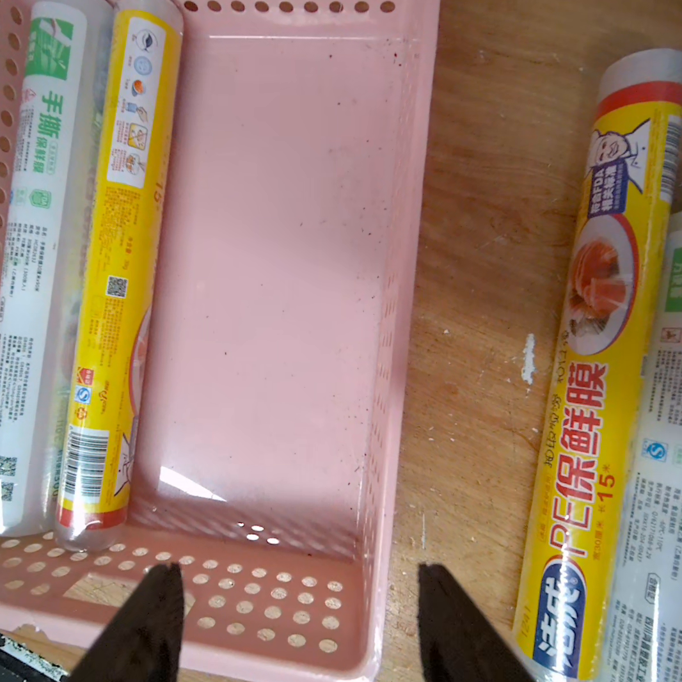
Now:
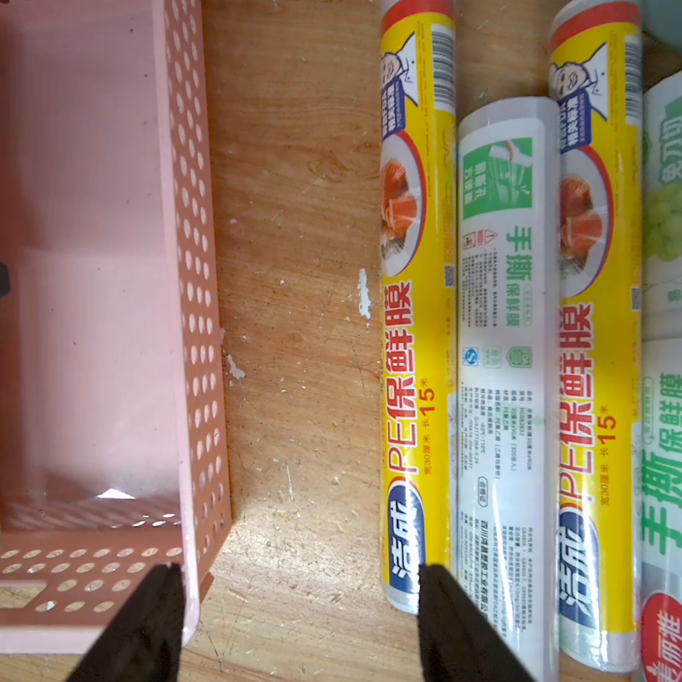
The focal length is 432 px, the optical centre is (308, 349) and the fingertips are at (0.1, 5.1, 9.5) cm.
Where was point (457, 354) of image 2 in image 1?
[637, 443]
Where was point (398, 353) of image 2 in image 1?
[580, 433]
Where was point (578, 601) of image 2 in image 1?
out of view
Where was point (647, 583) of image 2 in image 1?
out of view
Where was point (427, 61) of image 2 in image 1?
[659, 150]
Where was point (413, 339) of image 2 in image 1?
[601, 423]
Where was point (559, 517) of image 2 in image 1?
out of view
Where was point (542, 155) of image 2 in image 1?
out of view
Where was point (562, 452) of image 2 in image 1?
out of view
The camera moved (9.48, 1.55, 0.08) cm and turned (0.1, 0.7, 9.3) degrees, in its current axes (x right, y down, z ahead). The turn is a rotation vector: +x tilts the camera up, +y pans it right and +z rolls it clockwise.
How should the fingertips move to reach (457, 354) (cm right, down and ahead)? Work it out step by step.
Match in image 1: (637, 443)
Lens distortion: small
Corrected for the turn = (637, 443) rotated by (-0.1, -0.7, -9.3) degrees = (640, 389)
Disparity in x = 640 - 457 = 183 px
Pixels from centre = 640 - 308 = 332 px
Depth = (focal length * move right - pixels from centre * move ahead) / disparity = (432 * 9.48 - 332 * 0.08) / 183 = (4095.36 - 26.56) / 183 = 4068.8 / 183 = 22.2 cm
Right of the camera = (x - centre x) * depth / focal length = (457 - 308) * 22.2 / 432 = 7.7 cm
Down from the camera = (y - centre y) * depth / focal length = (354 - 349) * 22.2 / 432 = 0.3 cm
Offset = (right, down, depth) - fingertips = (7.7, 0.3, 22.2) - (0.1, 5.1, 9.5) = (7.6, -4.8, 12.7) cm
Between the fingers? no
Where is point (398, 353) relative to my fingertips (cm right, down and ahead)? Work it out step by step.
Match in image 1: (580, 433)
Lens distortion: small
Corrected for the turn = (580, 433) rotated by (-0.1, -0.7, -9.3) degrees = (583, 389)
Disparity in x = 583 - 398 = 185 px
Pixels from centre = 583 - 308 = 275 px
Depth = (focal length * move right - pixels from centre * move ahead) / disparity = (432 * 9.48 - 275 * 0.08) / 185 = (4095.36 - 22) / 185 = 4073.36 / 185 = 22.0 cm
Right of the camera = (x - centre x) * depth / focal length = (398 - 308) * 22.0 / 432 = 4.6 cm
Down from the camera = (y - centre y) * depth / focal length = (353 - 349) * 22.0 / 432 = 0.2 cm
Offset = (right, down, depth) - fingertips = (4.6, 0.2, 22.0) - (0.1, 5.1, 9.5) = (4.5, -4.9, 12.5) cm
Between the fingers? no
